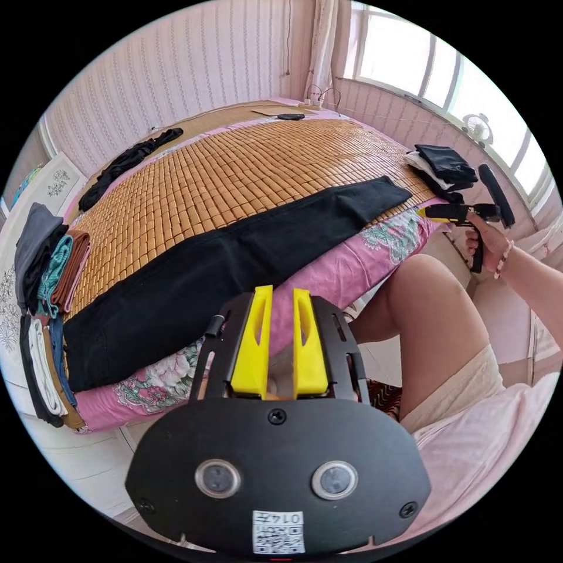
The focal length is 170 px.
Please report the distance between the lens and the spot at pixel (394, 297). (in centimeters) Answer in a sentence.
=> From the lens, the spot at pixel (394, 297) is about 37.3 centimeters away.
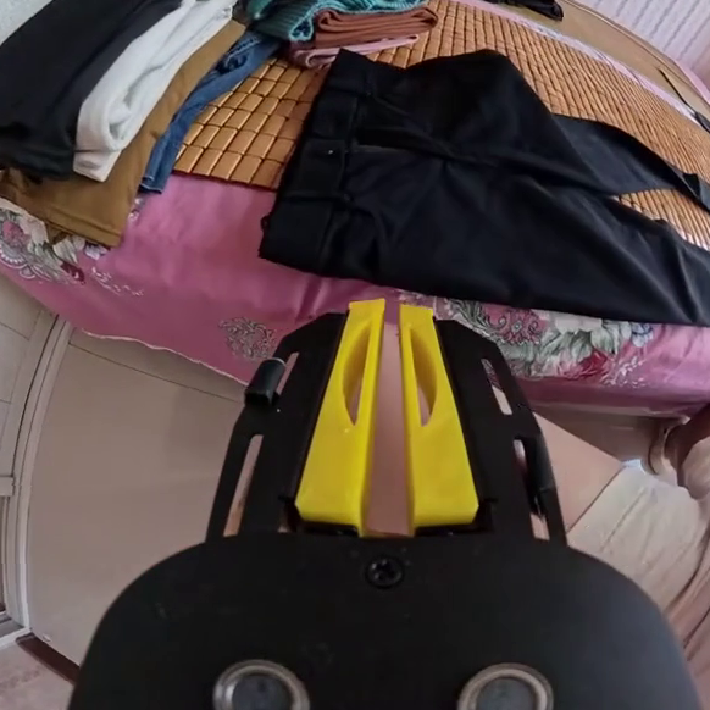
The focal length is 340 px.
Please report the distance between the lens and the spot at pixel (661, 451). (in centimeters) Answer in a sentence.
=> From the lens, the spot at pixel (661, 451) is about 89.3 centimeters away.
